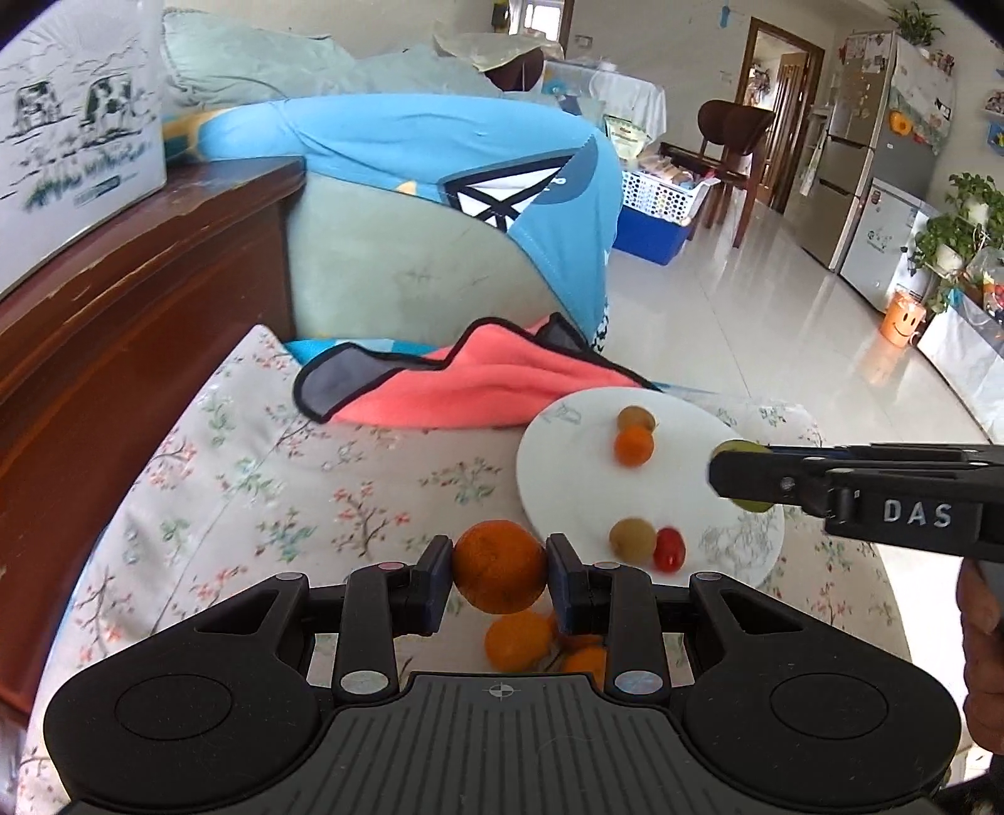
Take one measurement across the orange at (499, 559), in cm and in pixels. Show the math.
Physical size ≈ 3.0 cm
Edge pixels: (499, 520), (499, 614)
Size in the image = 614 − 520 = 94 px
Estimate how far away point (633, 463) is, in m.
0.33
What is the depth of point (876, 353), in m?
1.54
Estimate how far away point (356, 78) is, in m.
0.74
